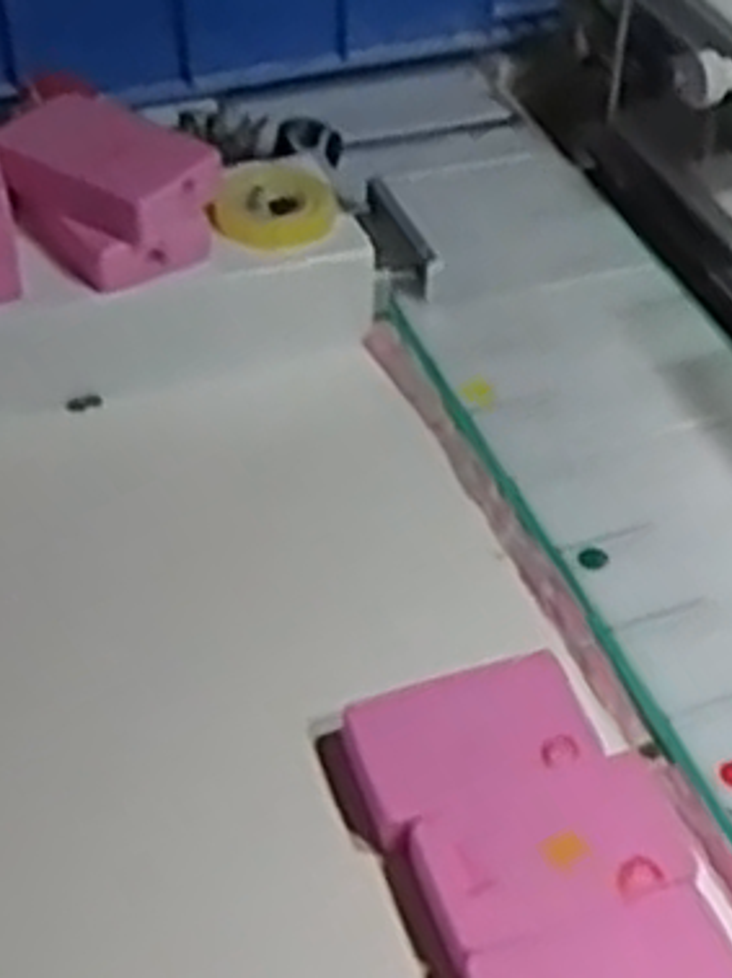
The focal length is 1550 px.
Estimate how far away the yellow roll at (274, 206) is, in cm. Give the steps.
Edges: (209, 207), (339, 207)
True span ≈ 5.0 cm
Apparent span = 339 - 209 = 130 px
Distance from the camera = focal length * true span / apparent span = 1550 * 5.0 / 130 = 59.6 cm
